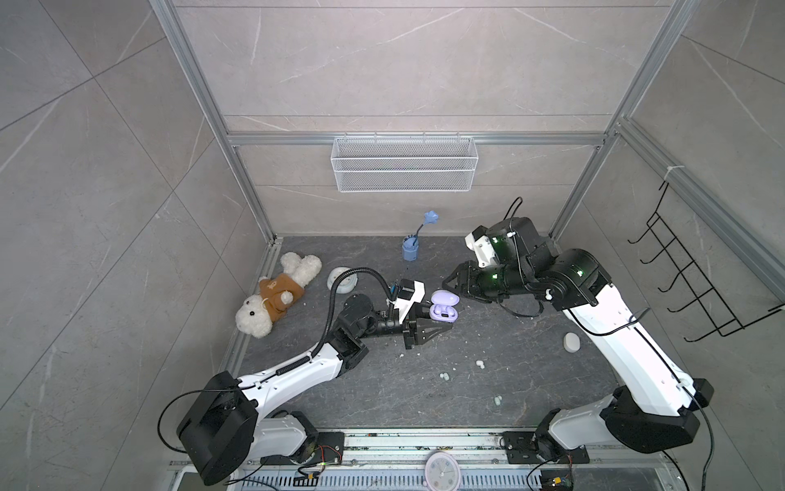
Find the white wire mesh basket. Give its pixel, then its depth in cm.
(395, 168), 89.8 cm
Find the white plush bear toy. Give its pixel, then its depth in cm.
(299, 271), 98.6 cm
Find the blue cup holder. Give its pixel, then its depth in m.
(411, 243), 1.088 m
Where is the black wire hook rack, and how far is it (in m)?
(671, 249), 0.738 m
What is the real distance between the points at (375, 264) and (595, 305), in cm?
82.0
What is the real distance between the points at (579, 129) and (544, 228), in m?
0.429
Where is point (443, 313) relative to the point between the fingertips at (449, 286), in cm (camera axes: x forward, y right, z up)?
-2.4, -1.6, -5.5
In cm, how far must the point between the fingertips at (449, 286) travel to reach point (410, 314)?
10.7
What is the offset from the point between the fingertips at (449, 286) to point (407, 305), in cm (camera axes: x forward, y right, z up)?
-5.9, -9.3, -3.3
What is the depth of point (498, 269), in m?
0.521
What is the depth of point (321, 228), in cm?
125.9
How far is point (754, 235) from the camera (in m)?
0.566
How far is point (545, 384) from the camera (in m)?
0.861
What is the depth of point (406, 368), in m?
0.885
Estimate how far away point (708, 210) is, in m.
0.627
